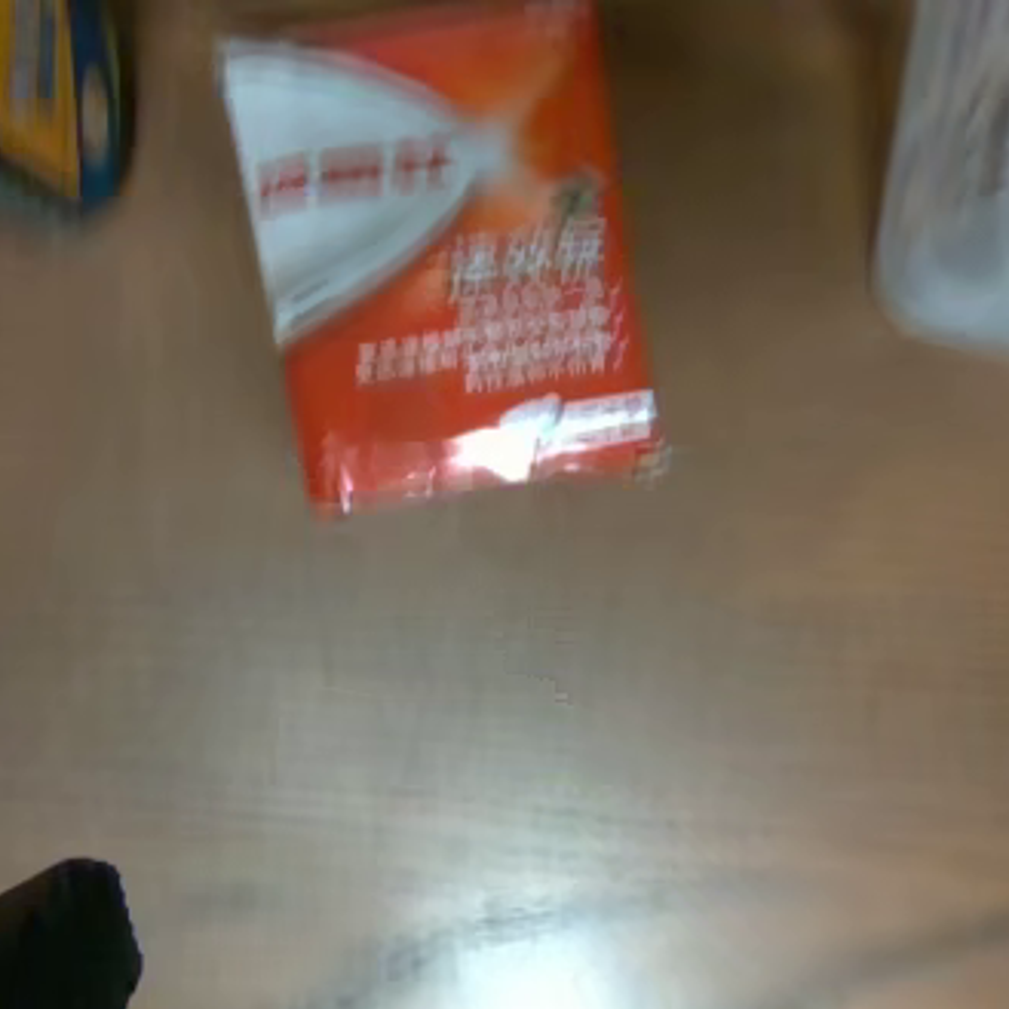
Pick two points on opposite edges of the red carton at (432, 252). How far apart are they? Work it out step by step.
Actual size ≈ 6.7 cm
Endpoints: (262, 279), (620, 224)
Size in pixels = √((620 - 262)² + (279 - 224)²) = 362 px
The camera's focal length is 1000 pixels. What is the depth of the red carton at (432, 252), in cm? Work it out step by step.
Distance from the camera = focal length × actual size / size in pixels = 1000 × 6.7 / 362 = 18.5 cm
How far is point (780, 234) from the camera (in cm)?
22.5
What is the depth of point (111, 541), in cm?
21.6
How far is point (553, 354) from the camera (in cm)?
18.6
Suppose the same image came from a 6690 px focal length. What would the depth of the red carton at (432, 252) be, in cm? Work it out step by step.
Distance from the camera = focal length × actual size / size in pixels = 6690 × 6.7 / 362 = 123.8 cm
